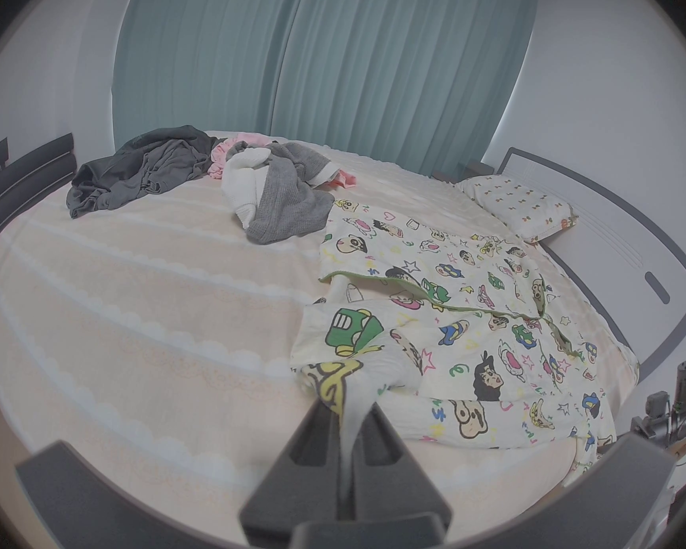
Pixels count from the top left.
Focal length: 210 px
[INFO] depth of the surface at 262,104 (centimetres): 113.3
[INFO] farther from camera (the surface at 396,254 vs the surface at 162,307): surface at 396,254
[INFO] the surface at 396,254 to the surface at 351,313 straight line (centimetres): 17.4
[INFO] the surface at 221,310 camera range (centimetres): 16.8
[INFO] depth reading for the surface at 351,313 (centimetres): 14.9
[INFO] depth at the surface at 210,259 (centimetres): 21.2
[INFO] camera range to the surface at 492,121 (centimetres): 117.6
